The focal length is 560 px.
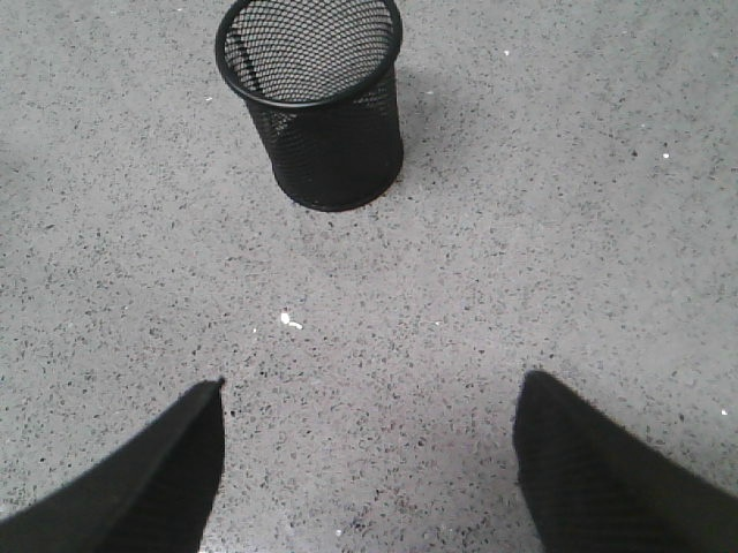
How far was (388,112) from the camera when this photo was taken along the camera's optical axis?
0.29m

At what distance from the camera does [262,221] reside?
338 millimetres

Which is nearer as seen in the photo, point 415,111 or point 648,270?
point 648,270

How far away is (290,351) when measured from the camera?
0.985 ft

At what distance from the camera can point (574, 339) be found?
0.944ft

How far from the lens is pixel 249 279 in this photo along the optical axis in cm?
32.2

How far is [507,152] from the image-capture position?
34.2 centimetres

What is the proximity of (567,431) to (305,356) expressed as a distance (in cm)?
22.1

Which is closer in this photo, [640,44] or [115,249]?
[115,249]

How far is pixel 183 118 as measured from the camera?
14.98 inches

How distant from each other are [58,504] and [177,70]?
38.1cm

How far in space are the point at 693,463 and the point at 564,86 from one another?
8.95 inches

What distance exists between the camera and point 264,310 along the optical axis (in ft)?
1.03

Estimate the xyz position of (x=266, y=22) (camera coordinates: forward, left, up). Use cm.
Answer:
(29.5, 5.5, 12.6)

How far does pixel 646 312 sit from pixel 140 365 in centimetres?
26.7

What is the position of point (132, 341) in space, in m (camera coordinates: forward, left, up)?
(0.312, 0.133, -0.042)

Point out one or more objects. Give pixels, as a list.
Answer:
- bucket [310,98]
